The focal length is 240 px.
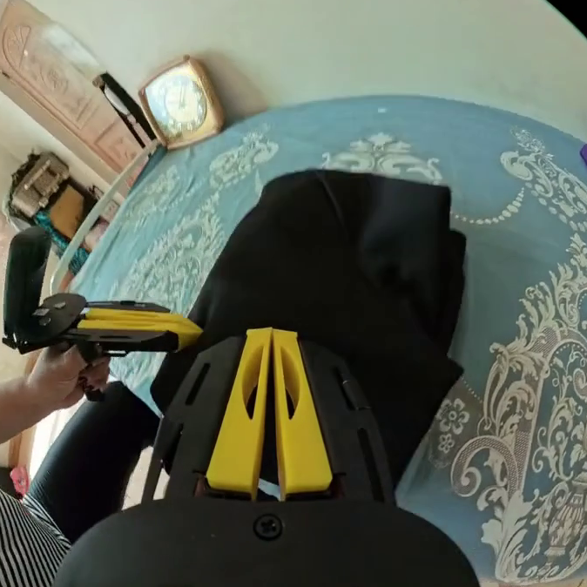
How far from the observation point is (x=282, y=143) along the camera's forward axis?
24.98 inches

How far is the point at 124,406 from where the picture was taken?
1.248ft

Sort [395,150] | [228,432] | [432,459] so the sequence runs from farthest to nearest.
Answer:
[395,150], [432,459], [228,432]

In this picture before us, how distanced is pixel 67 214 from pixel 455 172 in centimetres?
278.2

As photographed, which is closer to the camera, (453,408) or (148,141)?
(453,408)

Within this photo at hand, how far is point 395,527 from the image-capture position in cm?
3.7

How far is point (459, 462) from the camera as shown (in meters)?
0.186

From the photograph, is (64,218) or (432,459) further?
(64,218)

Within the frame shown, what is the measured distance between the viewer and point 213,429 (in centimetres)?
6.4

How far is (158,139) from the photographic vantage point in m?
0.974

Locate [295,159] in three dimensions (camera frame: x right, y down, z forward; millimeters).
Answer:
(12, -331, 568)

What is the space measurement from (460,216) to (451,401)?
0.286m

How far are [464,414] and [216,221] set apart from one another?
584mm

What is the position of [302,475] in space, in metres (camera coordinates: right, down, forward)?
(0.004, 0.049, 0.054)

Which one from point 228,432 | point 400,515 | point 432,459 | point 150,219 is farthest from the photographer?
point 150,219

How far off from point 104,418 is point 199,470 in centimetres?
48.8

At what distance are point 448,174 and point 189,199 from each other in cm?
65.5

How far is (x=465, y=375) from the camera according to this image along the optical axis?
23.5cm

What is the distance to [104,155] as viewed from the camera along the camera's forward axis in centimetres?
146.9

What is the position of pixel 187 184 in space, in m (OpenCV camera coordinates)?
(-0.335, -0.374, 0.730)

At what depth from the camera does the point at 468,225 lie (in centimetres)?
33.2

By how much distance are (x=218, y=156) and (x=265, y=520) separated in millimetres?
918

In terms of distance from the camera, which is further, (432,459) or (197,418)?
(432,459)
